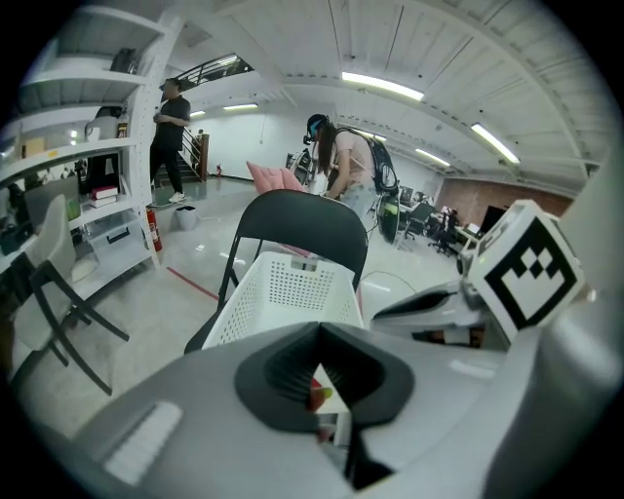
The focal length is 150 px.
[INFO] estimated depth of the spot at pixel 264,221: 1.5ft
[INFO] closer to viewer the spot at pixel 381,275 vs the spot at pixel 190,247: the spot at pixel 190,247
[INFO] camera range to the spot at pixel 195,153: 9.3ft
